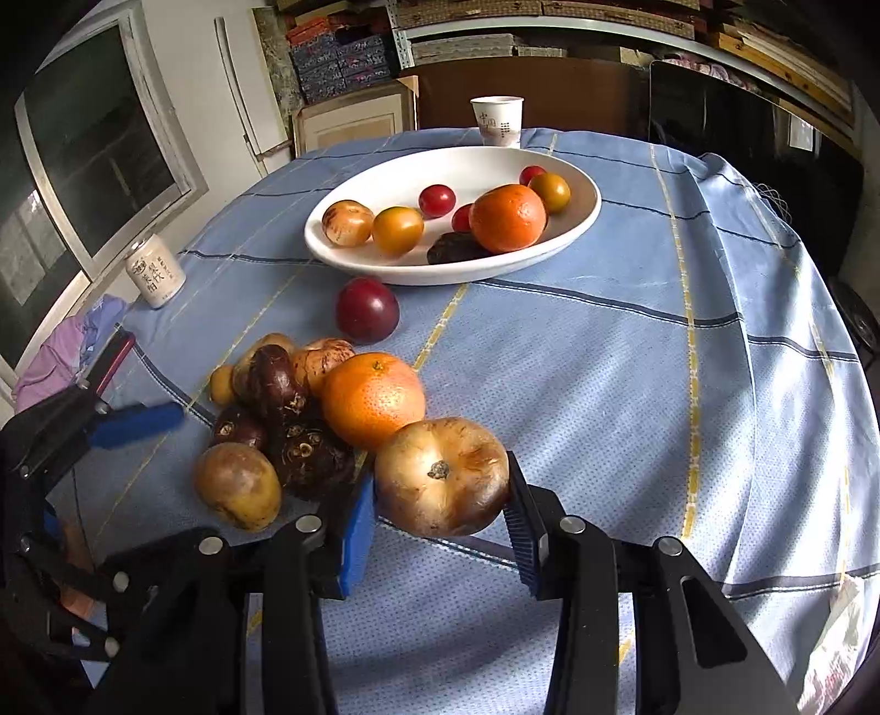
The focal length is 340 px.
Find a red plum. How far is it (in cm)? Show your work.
Location: (367, 309)
Edge pixels: (335, 313), (399, 308)
Size in the image = √((399 − 335)² + (313 − 308)²) = 64 px
Actual size ≈ 3.8 cm
Distance = focal length × actual size ÷ size in the image = 340 × 3.8 ÷ 64 = 20.2 cm
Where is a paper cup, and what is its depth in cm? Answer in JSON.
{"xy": [498, 122], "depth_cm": 36.0}
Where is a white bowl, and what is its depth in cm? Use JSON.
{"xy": [578, 229], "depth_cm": 19.4}
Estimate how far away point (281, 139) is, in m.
1.213
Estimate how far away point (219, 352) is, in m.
0.237
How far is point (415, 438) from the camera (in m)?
0.106
